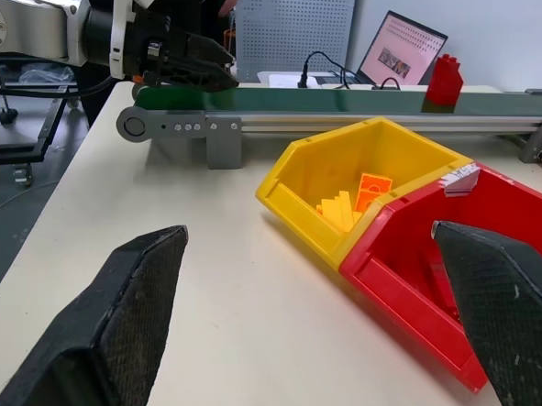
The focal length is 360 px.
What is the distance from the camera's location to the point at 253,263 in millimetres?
321

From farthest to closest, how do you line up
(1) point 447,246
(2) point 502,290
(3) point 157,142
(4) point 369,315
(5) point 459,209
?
(3) point 157,142
(5) point 459,209
(4) point 369,315
(1) point 447,246
(2) point 502,290

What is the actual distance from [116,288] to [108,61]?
1.143 ft

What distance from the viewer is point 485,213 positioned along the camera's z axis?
32.1cm

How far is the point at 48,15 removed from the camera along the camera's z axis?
31.6cm

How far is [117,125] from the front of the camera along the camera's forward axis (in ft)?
1.285

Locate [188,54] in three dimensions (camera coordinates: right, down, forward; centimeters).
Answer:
(-8.5, -15.2, 37.0)

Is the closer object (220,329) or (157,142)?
(220,329)

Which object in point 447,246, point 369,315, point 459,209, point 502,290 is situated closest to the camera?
point 502,290

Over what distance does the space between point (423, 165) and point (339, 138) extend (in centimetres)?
8.8

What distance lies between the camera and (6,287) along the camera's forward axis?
28.8 centimetres

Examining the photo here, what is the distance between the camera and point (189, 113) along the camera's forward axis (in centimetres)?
40.4

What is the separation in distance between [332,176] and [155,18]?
233 mm

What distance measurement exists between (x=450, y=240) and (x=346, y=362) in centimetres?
18.3

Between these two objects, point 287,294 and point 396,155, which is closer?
point 287,294

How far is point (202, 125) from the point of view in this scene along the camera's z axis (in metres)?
0.410

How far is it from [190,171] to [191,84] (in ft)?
0.330

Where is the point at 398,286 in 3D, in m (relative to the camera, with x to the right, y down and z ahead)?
(0.085, 0.056, 0.240)

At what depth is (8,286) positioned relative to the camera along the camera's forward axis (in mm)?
289

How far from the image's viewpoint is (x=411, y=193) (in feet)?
0.899

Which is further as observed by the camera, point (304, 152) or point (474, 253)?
point (304, 152)

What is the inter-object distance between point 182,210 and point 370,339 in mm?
220

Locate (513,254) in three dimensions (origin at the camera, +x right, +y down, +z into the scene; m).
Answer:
(0.049, 0.010, 0.073)
